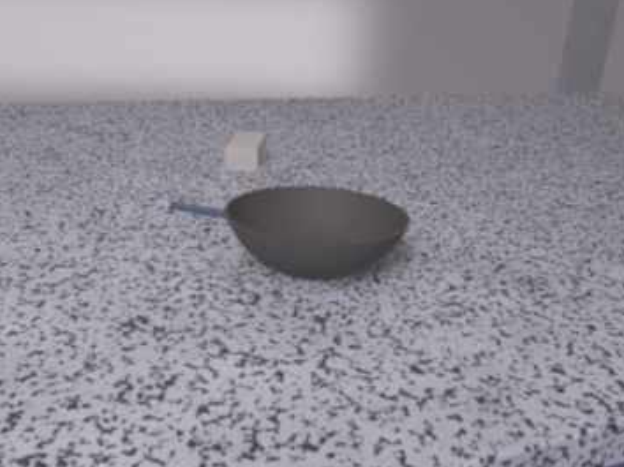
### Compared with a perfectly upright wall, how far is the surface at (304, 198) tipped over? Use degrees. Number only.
25

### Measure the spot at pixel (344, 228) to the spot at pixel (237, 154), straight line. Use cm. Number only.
26.1

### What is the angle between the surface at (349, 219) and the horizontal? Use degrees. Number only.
54

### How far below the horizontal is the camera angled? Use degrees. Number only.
20

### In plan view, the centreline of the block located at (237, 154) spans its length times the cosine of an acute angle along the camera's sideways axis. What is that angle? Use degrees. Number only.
88

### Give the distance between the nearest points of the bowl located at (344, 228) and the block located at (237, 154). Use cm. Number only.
21.4

